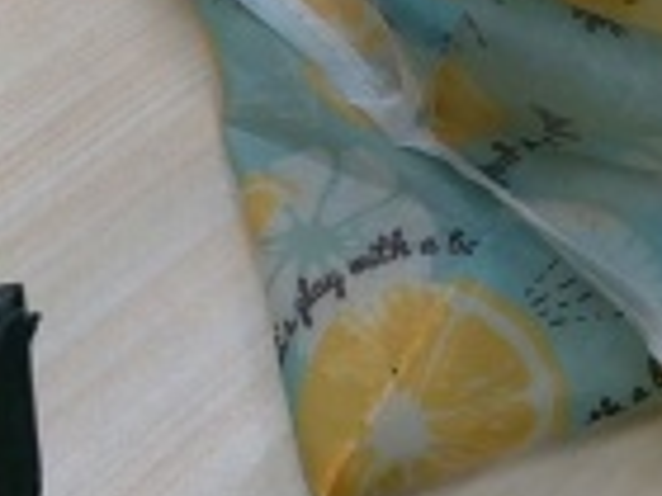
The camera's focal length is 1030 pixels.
the bag at x=427, y=389 / the spot at x=219, y=266 distance: 47 mm.
distance from camera to the bag at x=427, y=389: 165 mm.
the spot at x=219, y=68 z-depth: 203 mm.
depth of the spot at x=210, y=314: 185 mm.
camera-to-spot at x=219, y=266 distance: 189 mm.
the spot at x=281, y=436 distance from lens: 174 mm.
straight-line distance the spot at x=54, y=380 to the spot at x=219, y=68: 69 mm.
line length the spot at x=281, y=436 to the spot at x=134, y=484: 26 mm.
